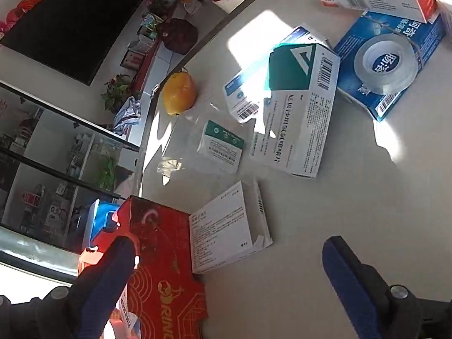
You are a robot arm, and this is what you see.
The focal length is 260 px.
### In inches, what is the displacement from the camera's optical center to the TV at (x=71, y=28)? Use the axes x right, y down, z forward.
(-61.8, -53.7, 75.6)

